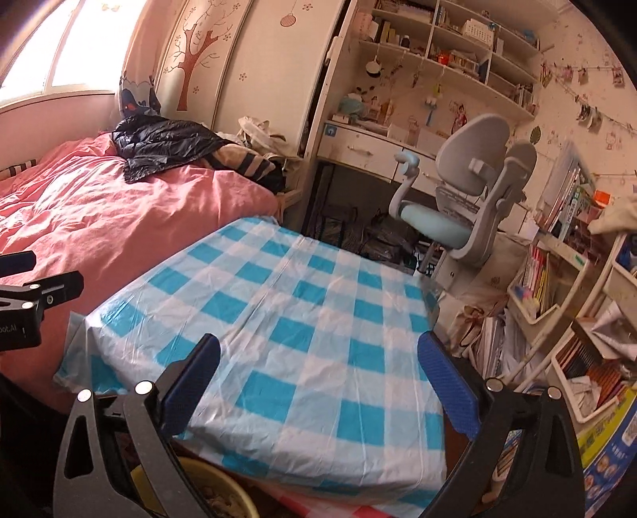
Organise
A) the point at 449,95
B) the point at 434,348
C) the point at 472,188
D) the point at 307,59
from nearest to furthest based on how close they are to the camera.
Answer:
1. the point at 434,348
2. the point at 472,188
3. the point at 307,59
4. the point at 449,95

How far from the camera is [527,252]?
2.342 feet

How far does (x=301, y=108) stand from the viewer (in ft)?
3.467

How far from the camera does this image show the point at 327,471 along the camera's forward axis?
6.97 inches

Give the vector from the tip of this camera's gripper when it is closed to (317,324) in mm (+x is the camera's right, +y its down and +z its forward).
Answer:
(-3, 49, 240)

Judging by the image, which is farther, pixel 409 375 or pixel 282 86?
pixel 282 86

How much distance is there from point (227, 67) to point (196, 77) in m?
0.222

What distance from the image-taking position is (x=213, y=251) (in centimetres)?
46.0

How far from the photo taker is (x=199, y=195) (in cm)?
57.9

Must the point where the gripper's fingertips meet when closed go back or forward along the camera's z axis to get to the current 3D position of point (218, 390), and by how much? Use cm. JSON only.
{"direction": "forward", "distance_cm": 9.4}

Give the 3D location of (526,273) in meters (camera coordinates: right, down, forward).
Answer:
(0.780, 0.020, 0.674)

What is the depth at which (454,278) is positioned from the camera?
3.523ft

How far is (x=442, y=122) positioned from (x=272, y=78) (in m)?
1.144

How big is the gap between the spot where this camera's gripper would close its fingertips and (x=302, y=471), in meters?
0.169

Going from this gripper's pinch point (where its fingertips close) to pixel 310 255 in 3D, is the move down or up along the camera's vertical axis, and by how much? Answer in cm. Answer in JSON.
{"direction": "up", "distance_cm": 6.4}

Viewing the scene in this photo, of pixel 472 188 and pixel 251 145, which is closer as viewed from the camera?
pixel 472 188

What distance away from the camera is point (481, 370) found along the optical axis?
0.742 m

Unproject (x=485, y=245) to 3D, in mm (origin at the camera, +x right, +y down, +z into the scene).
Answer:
(520, -69, 637)

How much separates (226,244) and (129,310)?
0.880ft

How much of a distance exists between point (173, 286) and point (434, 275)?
1346 millimetres

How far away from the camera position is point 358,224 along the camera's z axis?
1.609 m

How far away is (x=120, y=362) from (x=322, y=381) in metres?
0.251

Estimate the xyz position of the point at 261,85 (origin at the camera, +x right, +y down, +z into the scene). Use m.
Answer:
(-0.308, -0.991, 1.034)

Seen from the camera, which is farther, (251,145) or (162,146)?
(251,145)

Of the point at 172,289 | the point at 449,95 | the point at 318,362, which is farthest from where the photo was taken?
the point at 449,95

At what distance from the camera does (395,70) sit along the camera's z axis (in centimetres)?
119.2

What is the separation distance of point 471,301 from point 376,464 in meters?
0.930
